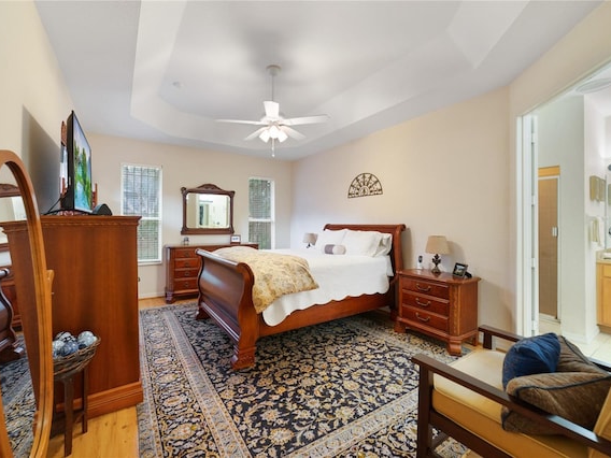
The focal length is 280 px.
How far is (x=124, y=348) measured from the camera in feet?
6.11

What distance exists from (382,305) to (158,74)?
12.5ft

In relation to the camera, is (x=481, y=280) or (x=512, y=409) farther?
(x=481, y=280)

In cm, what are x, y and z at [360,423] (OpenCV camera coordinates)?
(35, 123, 178)

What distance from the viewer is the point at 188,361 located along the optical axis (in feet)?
8.27

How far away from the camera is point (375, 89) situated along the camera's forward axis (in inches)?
132

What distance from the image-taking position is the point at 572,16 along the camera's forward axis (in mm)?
1912

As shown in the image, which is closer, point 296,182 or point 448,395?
point 448,395

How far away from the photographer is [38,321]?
1191 millimetres

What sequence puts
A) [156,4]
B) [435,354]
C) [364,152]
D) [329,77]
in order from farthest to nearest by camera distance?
[364,152] > [329,77] > [435,354] > [156,4]

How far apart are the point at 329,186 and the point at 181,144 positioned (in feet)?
8.92

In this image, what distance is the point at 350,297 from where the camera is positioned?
3276 millimetres

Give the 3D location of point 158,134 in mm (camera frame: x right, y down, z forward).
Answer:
(-2286, -1463, 4284)

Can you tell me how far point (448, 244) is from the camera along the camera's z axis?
3.33 meters

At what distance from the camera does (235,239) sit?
5.39m

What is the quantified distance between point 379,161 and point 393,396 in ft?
10.3

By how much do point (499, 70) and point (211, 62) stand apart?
2794mm

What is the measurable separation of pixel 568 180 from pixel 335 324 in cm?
310

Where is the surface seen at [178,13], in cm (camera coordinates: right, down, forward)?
(-101, -170, 218)

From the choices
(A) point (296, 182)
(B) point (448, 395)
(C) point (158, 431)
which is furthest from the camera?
(A) point (296, 182)

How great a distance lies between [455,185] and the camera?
3.31 meters

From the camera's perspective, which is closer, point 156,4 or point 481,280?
point 156,4

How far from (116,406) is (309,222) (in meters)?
4.30
